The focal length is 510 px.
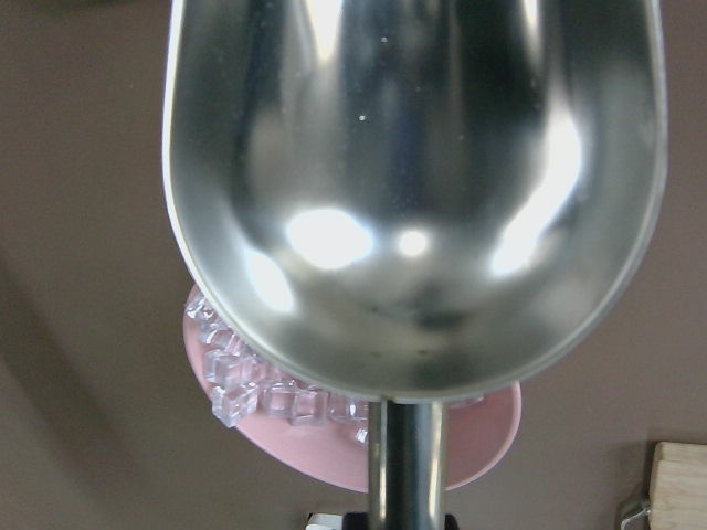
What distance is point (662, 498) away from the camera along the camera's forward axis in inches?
15.38

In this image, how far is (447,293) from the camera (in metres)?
0.14

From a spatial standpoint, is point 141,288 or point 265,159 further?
point 141,288

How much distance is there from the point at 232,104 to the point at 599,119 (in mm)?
98

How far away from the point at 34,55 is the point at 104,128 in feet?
0.22

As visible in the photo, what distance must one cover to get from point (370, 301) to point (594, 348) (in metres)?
0.27

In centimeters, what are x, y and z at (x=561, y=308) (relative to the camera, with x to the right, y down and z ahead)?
(5.3, 1.2, 13.1)

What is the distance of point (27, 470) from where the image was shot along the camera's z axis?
83.0 cm

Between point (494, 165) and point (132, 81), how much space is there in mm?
298

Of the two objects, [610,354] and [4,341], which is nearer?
[610,354]

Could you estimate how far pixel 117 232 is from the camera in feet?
1.45

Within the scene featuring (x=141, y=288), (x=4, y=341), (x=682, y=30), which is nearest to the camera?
(x=682, y=30)

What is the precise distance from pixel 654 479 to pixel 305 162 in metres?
0.40

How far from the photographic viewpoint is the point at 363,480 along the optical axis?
0.34 m

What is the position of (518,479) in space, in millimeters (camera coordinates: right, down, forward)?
(146, 194, 456)

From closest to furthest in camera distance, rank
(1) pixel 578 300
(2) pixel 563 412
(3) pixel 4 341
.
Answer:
(1) pixel 578 300, (2) pixel 563 412, (3) pixel 4 341

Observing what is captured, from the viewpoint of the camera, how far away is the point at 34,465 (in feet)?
2.65

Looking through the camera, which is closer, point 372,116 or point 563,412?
point 372,116

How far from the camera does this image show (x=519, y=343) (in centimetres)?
12.7

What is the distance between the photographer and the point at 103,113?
1.223ft

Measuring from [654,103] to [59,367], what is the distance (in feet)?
2.16

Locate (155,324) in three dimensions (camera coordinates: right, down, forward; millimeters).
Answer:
(-194, 59, 497)

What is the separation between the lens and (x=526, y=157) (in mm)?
141
